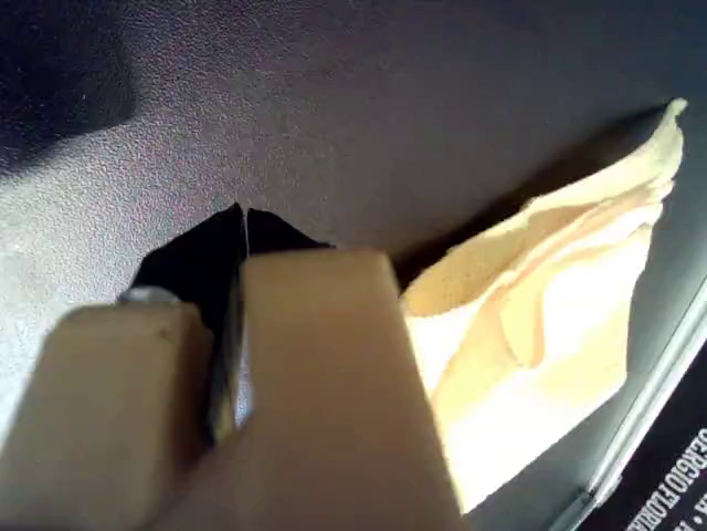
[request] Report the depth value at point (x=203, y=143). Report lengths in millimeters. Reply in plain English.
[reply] I'd estimate 158 millimeters.
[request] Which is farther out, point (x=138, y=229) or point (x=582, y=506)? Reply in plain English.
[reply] That's point (x=582, y=506).
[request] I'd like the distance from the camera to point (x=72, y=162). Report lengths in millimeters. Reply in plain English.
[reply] Depth: 143 millimeters.
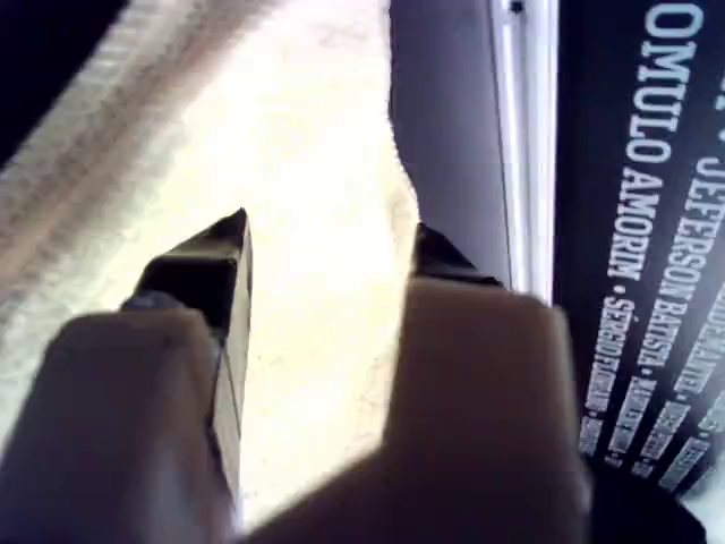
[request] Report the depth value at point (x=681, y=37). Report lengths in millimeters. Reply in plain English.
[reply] I'd estimate 315 millimeters.
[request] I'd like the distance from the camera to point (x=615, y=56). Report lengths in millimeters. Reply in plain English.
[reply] Depth: 337 millimeters.
